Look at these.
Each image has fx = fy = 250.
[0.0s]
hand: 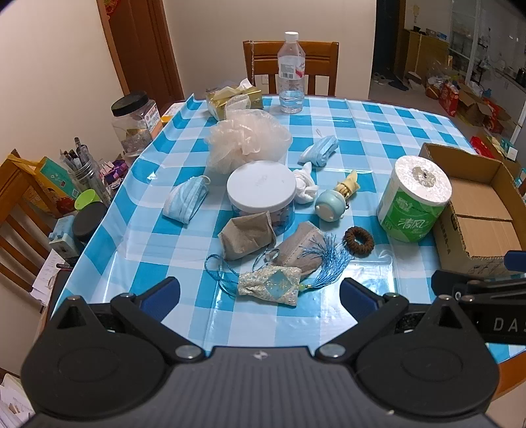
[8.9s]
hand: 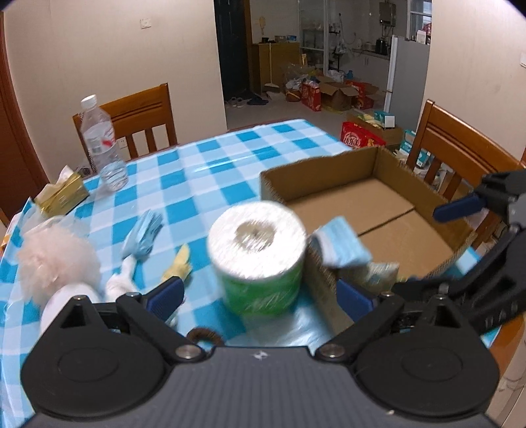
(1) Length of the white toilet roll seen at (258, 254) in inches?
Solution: 5.1
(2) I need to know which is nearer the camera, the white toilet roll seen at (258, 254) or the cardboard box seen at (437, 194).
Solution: white toilet roll
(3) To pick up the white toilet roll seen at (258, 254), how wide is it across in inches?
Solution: 3.4
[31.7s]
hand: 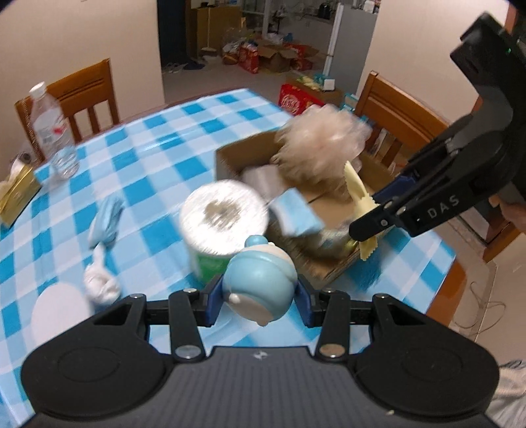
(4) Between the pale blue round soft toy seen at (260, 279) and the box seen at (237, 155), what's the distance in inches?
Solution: 12.5
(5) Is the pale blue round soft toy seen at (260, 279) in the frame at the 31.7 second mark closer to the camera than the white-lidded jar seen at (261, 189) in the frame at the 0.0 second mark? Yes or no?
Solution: yes
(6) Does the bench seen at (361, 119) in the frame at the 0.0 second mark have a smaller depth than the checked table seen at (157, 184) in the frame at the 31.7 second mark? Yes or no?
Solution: no
